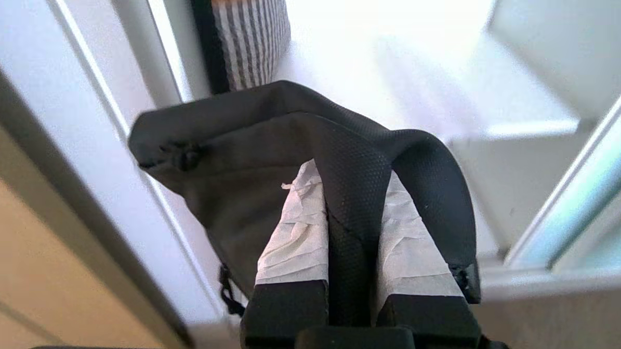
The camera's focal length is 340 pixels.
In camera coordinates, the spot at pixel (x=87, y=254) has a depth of 42.9 centimetres.
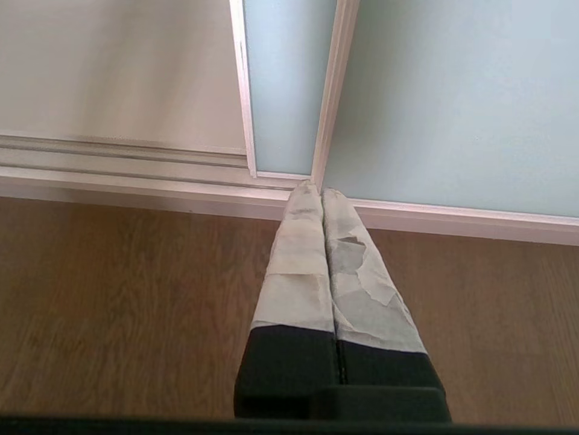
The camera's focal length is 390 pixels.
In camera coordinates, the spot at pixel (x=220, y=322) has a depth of 66.9 centimetres.
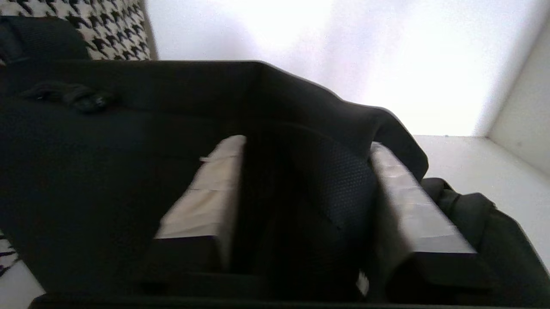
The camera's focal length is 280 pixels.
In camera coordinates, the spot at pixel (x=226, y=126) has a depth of 12.9 centimetres.
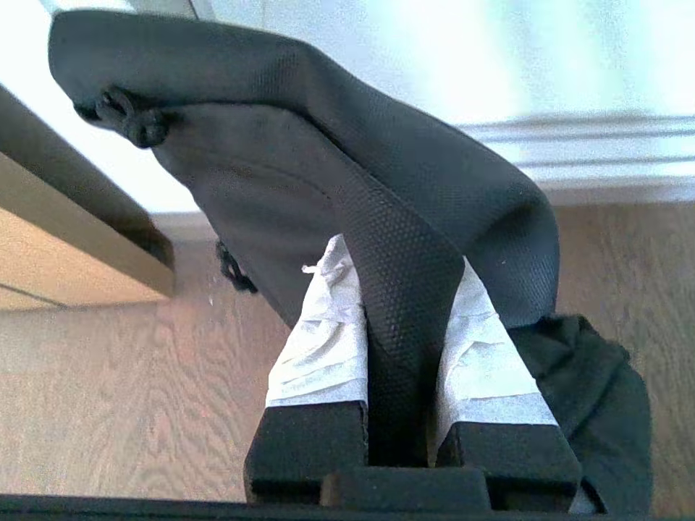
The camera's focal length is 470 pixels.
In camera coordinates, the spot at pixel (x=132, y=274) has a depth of 53.3 centimetres.
